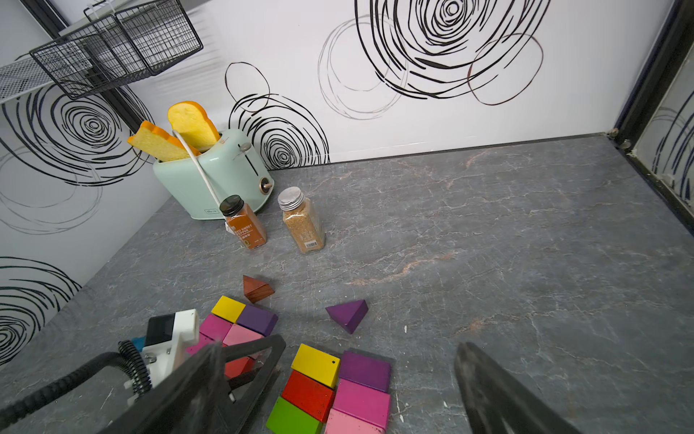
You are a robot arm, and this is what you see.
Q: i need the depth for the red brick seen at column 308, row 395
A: 290 mm.
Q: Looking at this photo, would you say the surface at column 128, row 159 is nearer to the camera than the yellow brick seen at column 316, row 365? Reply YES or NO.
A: NO.
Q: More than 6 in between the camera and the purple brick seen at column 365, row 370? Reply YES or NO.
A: YES.
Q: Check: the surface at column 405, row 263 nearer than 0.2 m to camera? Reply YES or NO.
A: NO.
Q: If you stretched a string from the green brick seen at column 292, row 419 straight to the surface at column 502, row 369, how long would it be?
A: 285 mm.
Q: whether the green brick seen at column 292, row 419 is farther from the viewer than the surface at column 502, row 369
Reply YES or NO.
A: YES.
